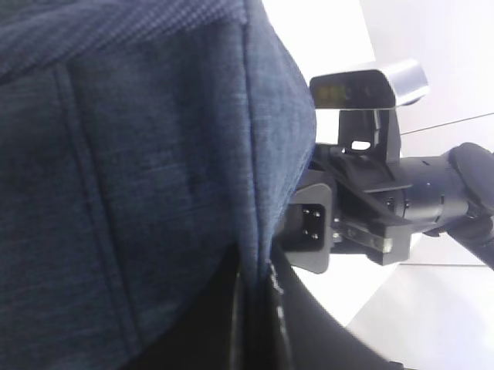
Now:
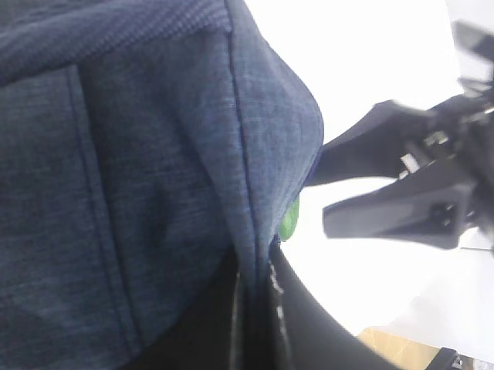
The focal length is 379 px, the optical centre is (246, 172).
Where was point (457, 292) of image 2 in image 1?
[405, 307]
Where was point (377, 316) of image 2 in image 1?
hidden
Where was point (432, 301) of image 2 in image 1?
[384, 317]
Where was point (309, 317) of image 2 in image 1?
on the gripper
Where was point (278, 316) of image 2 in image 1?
on the gripper
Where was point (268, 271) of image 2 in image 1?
on the gripper
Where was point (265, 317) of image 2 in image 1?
on the gripper
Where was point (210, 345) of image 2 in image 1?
on the gripper
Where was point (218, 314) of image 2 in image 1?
on the gripper
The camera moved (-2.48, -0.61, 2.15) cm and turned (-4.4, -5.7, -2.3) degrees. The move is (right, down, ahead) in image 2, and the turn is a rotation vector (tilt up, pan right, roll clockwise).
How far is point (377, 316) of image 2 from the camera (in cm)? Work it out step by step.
Same point in image 1: hidden, so can't triangulate
Estimated depth ≈ 50.4 cm
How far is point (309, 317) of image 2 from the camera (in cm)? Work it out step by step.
Same point in image 1: it moves with the camera, so can't triangulate
Estimated depth ≈ 7.8 cm
